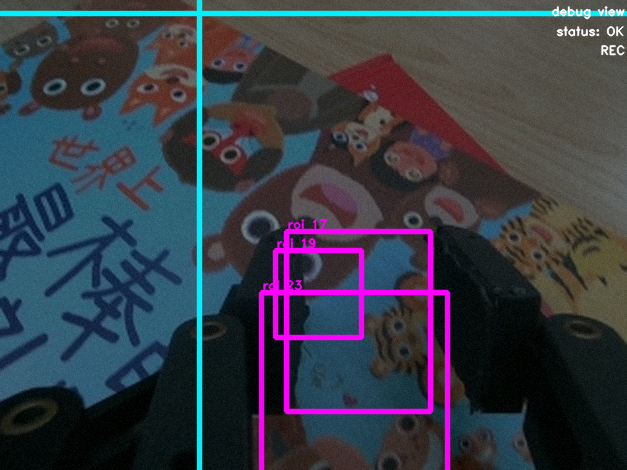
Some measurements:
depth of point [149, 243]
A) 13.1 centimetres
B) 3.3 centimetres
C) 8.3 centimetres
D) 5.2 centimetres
A)
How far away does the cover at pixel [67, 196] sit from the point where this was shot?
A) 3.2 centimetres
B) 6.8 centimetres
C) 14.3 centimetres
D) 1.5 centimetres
C)
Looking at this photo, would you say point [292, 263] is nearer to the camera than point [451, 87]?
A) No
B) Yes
B)
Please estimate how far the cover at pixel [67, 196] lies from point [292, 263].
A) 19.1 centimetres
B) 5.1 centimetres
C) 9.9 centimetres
C)
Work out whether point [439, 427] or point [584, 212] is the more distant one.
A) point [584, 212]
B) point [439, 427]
A)
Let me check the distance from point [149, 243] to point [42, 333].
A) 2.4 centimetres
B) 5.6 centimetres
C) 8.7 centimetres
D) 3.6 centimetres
D)
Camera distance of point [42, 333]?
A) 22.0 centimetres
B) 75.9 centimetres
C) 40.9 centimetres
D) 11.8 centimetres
D)
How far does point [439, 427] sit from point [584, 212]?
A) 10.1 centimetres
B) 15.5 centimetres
A)
